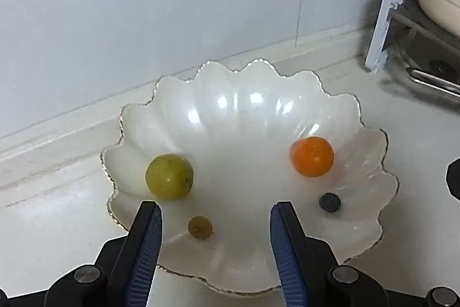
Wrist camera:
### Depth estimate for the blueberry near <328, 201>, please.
The image puts the blueberry near <328, 201> at a depth of 326 mm.

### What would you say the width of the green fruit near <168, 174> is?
The real-world width of the green fruit near <168, 174> is close to 47 mm.

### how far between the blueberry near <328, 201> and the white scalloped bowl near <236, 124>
The 3D distance between the blueberry near <328, 201> and the white scalloped bowl near <236, 124> comes to 151 mm.

